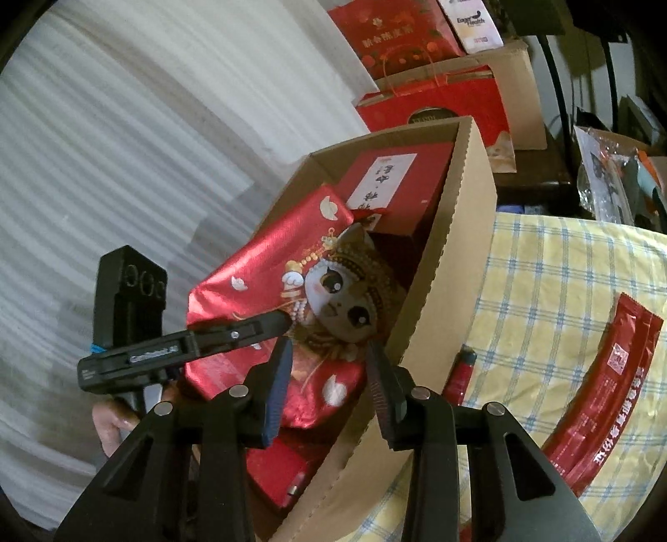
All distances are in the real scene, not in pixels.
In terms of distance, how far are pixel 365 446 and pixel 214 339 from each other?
0.10m

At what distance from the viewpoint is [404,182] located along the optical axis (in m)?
0.20

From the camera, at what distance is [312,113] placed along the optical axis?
0.35m

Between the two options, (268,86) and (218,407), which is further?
(268,86)

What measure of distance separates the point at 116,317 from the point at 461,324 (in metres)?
0.25

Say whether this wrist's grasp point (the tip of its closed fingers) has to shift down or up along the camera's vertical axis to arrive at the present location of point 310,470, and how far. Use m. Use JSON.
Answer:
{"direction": "down", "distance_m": 0.096}

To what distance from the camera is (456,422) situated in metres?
0.06

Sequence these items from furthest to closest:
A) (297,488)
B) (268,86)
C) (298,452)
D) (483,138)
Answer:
1. (483,138)
2. (268,86)
3. (298,452)
4. (297,488)

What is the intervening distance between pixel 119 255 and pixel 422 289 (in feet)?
0.67

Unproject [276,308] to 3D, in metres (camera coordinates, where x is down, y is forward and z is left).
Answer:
(0.023, 0.183, 0.036)

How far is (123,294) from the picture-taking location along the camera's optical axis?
0.14 metres

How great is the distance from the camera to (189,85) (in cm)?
22.7

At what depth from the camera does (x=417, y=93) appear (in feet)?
1.25

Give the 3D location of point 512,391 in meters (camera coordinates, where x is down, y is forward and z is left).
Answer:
(0.092, 0.152, -0.149)

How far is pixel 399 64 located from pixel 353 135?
0.727 ft

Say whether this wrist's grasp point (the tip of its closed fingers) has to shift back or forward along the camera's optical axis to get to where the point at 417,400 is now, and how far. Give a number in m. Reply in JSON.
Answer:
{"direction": "back", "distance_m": 0.058}

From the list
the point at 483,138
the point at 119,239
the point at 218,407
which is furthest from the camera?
the point at 483,138

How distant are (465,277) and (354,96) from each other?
0.56m

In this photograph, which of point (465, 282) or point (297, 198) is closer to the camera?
point (465, 282)

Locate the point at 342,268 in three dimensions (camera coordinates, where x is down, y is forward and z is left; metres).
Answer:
(-0.007, 0.196, -0.012)

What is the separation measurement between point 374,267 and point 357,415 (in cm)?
11.7

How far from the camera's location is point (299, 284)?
0.622ft

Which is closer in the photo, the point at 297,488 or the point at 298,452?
the point at 297,488

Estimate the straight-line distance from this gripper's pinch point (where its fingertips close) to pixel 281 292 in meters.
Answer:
0.07

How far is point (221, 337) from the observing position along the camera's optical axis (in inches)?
5.74

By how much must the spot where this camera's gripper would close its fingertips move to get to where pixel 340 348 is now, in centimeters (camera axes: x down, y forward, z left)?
(2.0, 6.9, -1.0)

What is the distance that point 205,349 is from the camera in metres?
0.14
